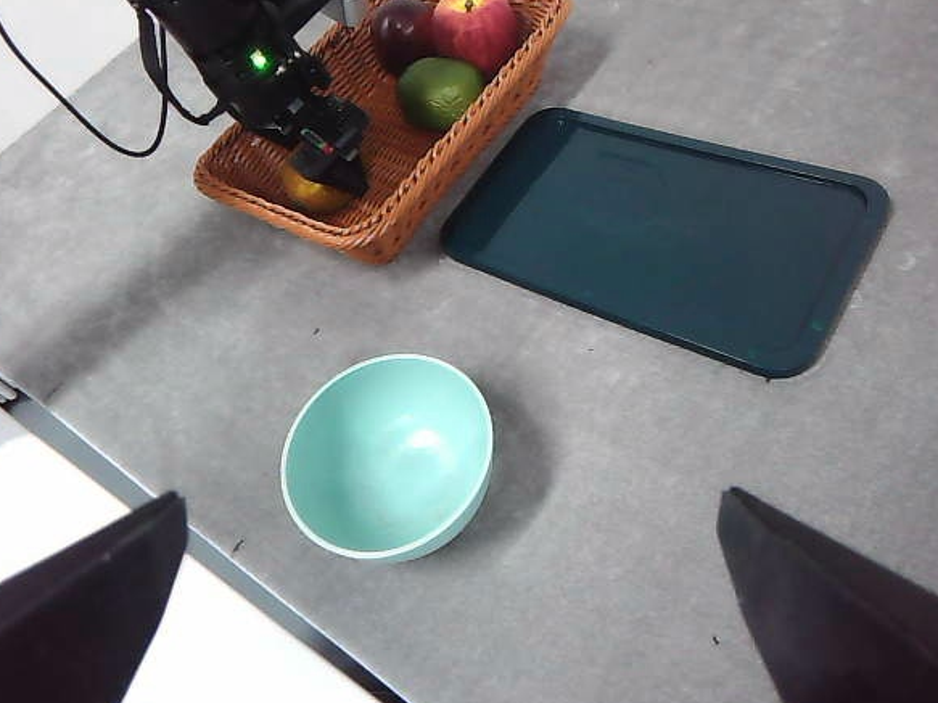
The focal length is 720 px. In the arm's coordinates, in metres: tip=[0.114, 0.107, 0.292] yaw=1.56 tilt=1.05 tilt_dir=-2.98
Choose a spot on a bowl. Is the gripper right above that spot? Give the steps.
Bowl: at (386, 452)
Going straight down, the gripper lands: below the image
Error right in the image ≈ -0.117 m
Error up in the image ≈ 0.163 m
Image right, in the arm's axes = (cos(yaw), sin(yaw)) = (cos(1.56), sin(1.56)) = (0.011, 1.000)
Image up, in the arm's axes = (-sin(yaw), cos(yaw)) = (-1.000, 0.011)
Move = error right × image right + error up × image up = -0.117 × (0.011, 1.000) + 0.163 × (-1.000, 0.011) = (-0.164, -0.115) m
Goal = tip + move = (0.114, 0.107) + (-0.164, -0.115) = (-0.050, -0.008) m
Distance to move = √((-0.164)² + (-0.115)²) = 0.200 m
Lined up (within 0.02 m)? 0.200 ≥ 0.02, so no
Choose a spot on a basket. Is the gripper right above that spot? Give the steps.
Basket: at (409, 192)
Going straight down, the gripper lands: below the image
Error right in the image ≈ -0.090 m
Error up in the image ≈ 0.325 m
Image right, in the arm's axes = (cos(yaw), sin(yaw)) = (cos(1.56), sin(1.56)) = (0.011, 1.000)
Image up, in the arm's axes = (-sin(yaw), cos(yaw)) = (-1.000, 0.011)
Move = error right × image right + error up × image up = -0.090 × (0.011, 1.000) + 0.325 × (-1.000, 0.011) = (-0.326, -0.086) m
Goal = tip + move = (0.114, 0.107) + (-0.326, -0.086) = (-0.212, 0.021) m
Distance to move = √((-0.326)² + (-0.086)²) = 0.337 m
Lined up (within 0.02 m)? 0.337 ≥ 0.02, so no
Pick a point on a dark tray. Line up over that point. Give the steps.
Dark tray: at (723, 251)
Going straight down, the gripper lands: below the image
Error right in the image ≈ 0.105 m
Error up in the image ≈ 0.283 m
Image right, in the arm's axes = (cos(yaw), sin(yaw)) = (cos(1.56), sin(1.56)) = (0.011, 1.000)
Image up, in the arm's axes = (-sin(yaw), cos(yaw)) = (-1.000, 0.011)
Move = error right × image right + error up × image up = 0.105 × (0.011, 1.000) + 0.283 × (-1.000, 0.011) = (-0.282, 0.108) m
Goal = tip + move = (0.114, 0.107) + (-0.282, 0.108) = (-0.168, 0.215) m
Distance to move = √((-0.282)² + 0.108²) = 0.302 m
Lined up before moving (within 0.02 m)? 0.302 ≥ 0.02, so no
